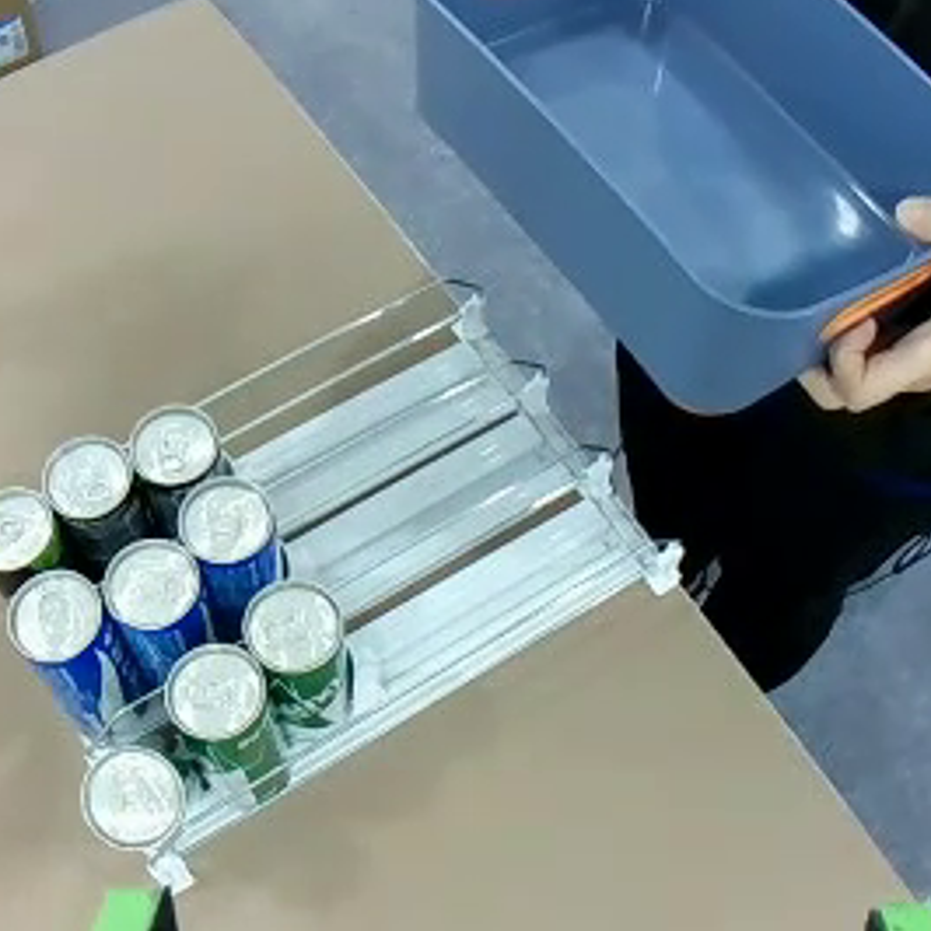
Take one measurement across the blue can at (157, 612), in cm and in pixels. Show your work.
Physical span ≈ 4.8 cm
Edges: (117, 628), (202, 596)
Span in the image = √((202 - 117)² + (628 - 596)²) = 91 px
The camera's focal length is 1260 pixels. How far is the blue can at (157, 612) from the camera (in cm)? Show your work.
Depth = focal length × physical span / span in the image = 1260 × 4.8 / 91 = 66.5 cm
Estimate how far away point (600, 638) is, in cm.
79.7
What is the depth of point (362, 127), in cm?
208.2
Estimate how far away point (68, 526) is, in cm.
69.0
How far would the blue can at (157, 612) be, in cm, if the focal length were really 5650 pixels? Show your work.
Depth = focal length × physical span / span in the image = 5650 × 4.8 / 91 = 298.0 cm
